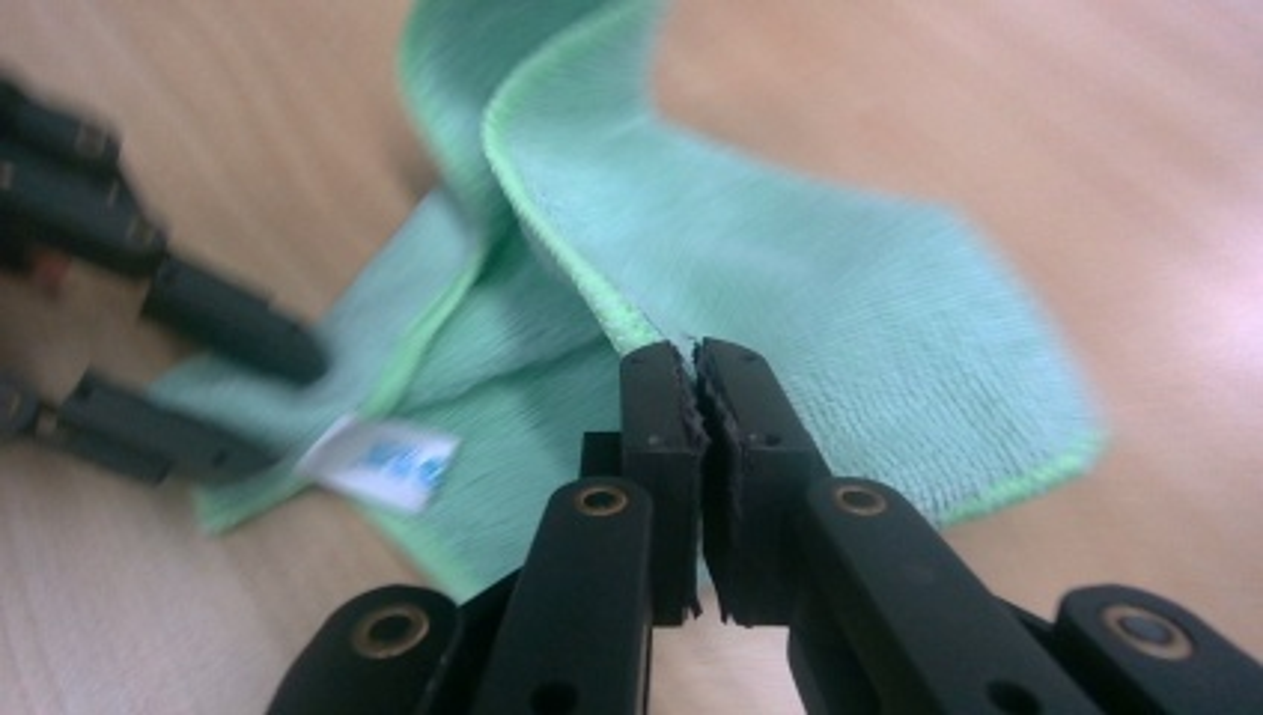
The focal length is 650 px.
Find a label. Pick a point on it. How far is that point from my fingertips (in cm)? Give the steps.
Where the fingertips would meet: at (681, 394), depth ~ 11.2 cm
Label: at (379, 454), depth ~ 16.7 cm
Ahead = object depth - fingertip depth = 16.7 - 11.2 = 5.5 cm
Right of the fingertips ~ -7.4 cm
Down from the fingertips ~ 1.9 cm
Straight-line distance = sqrt(ahead**2 + right**2 + down**2) = sqrt(5.5**2 + (-7.4)**2 + 1.9**2) = 9.4 cm
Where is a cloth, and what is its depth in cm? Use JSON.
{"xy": [832, 281], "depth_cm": 17.7}
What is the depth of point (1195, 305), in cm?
20.2
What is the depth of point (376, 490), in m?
0.16
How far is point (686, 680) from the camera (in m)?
0.15
